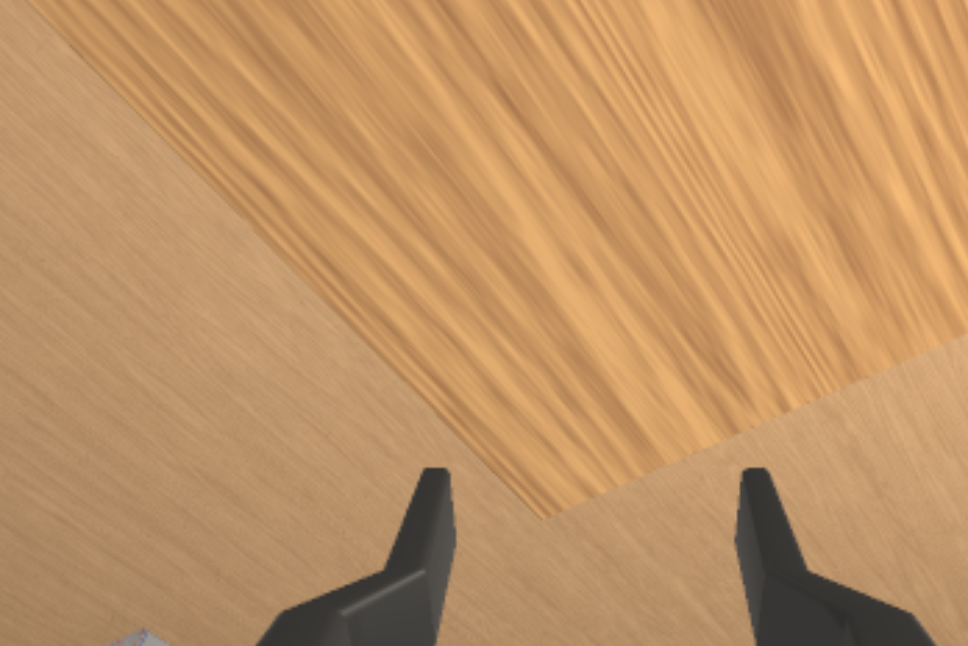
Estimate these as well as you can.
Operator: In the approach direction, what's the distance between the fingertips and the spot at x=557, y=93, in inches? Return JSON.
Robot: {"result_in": 11.8}
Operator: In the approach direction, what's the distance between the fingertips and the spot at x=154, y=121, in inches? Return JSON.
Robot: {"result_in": 11.8}
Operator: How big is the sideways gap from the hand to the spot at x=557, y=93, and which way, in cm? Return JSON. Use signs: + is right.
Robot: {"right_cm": -1.9}
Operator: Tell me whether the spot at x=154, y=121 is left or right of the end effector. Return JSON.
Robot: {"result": "left"}
